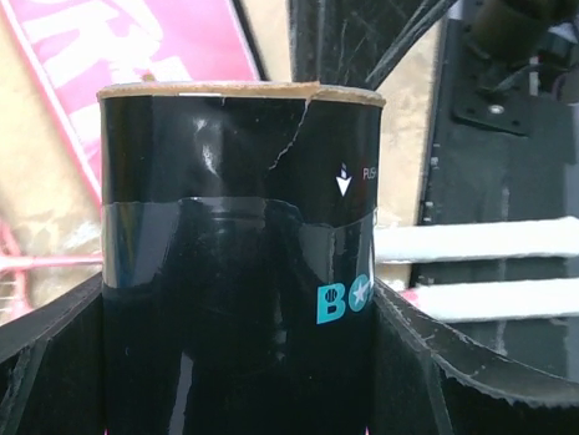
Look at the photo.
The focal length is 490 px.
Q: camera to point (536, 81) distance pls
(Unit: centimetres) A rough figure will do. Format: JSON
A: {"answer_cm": 46}
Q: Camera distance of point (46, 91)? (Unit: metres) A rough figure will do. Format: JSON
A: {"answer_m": 0.37}
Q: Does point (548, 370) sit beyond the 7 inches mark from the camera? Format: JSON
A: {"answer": true}
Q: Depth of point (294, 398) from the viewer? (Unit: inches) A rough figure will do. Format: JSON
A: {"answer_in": 4}
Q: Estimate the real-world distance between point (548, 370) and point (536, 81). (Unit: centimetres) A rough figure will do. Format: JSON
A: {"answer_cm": 26}
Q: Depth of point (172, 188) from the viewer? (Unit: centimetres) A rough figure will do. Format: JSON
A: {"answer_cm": 9}
